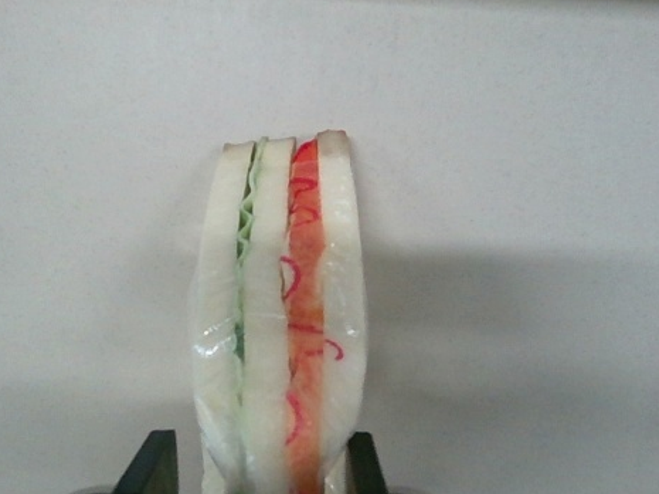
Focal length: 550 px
Estimate, in the real 3D scene, the distance from the spot at pixel x=6, y=270 to the spot at pixel x=469, y=10. Reply in plain English.
Straight-line distance, the spot at pixel x=6, y=270 to the spot at pixel x=469, y=10: 20.0 cm.
Tell me the distance from the viewpoint to the spot at pixel x=342, y=419. Answer in a sentence.
The z-distance from the camera to the spot at pixel x=342, y=419 is 13.8 cm.
Estimate the camera's range to the spot at pixel x=469, y=10. Answer in a sentence.
The camera sees the spot at pixel x=469, y=10 at a depth of 19.9 cm.
Work out how far the spot at pixel x=461, y=97 is from the camera's viewpoint. Answer in a sentence.
The distance from the camera to the spot at pixel x=461, y=97 is 20.3 cm.
Say the depth of the spot at pixel x=6, y=270. Answer in a sentence.
The picture puts the spot at pixel x=6, y=270 at a depth of 21.2 cm.
Estimate depth: the spot at pixel x=656, y=111. Answer in a sentence.
From where the picture was taken, the spot at pixel x=656, y=111 is about 20.5 cm away.
